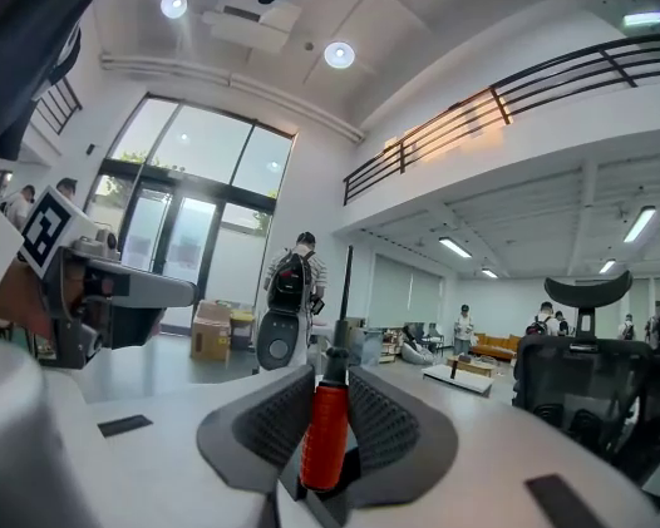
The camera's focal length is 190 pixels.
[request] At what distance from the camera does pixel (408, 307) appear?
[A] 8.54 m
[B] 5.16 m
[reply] B
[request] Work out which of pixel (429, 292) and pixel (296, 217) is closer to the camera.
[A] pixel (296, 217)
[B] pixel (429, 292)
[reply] A
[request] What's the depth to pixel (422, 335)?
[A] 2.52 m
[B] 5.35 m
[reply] B
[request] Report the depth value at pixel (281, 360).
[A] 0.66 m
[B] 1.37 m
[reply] B
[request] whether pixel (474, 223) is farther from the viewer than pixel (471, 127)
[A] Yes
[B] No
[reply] A
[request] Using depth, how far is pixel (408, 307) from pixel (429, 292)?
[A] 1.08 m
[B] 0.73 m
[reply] A
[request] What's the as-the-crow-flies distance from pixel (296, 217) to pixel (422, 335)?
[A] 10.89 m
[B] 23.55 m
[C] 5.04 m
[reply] C
